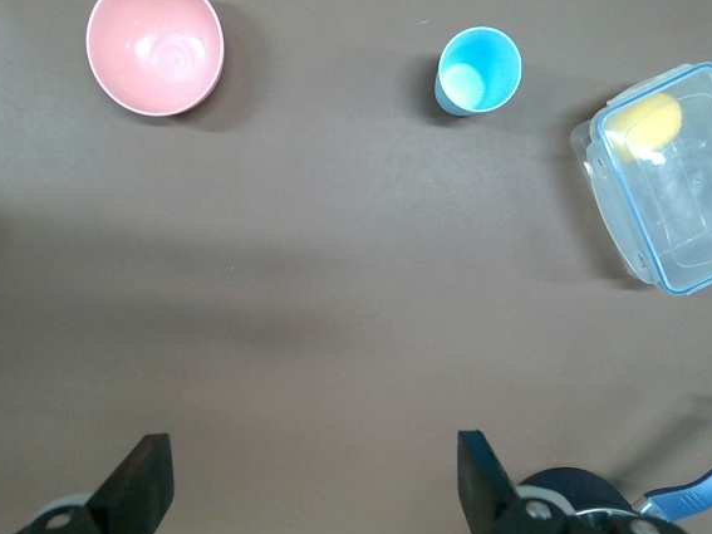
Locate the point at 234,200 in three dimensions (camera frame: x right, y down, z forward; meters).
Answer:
(-0.136, -0.075, 0.541)

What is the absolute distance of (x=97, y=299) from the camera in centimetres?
55.5

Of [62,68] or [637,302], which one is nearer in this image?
[62,68]

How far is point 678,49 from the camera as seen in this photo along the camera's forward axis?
522 millimetres

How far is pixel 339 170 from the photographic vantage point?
53.8cm

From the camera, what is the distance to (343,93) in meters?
0.526

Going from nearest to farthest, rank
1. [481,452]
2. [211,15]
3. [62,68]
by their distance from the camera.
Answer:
[481,452]
[211,15]
[62,68]

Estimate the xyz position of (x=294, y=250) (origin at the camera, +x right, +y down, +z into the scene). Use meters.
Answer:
(-0.070, -0.019, 0.550)

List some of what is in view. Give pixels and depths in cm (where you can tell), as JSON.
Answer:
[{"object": "pink bowl", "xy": [153, 44], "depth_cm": 50.4}, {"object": "clear box", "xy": [671, 179]}]

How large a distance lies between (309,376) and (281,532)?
205mm

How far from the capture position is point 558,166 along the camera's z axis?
1.772 feet

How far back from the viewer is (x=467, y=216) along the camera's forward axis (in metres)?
0.547

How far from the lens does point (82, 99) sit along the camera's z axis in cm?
52.3

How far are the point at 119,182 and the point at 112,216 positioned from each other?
0.039 m

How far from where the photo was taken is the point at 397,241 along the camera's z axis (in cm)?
55.0

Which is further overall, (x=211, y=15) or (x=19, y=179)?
(x=19, y=179)

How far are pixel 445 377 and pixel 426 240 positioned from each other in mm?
163

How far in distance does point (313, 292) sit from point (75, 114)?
0.328 m
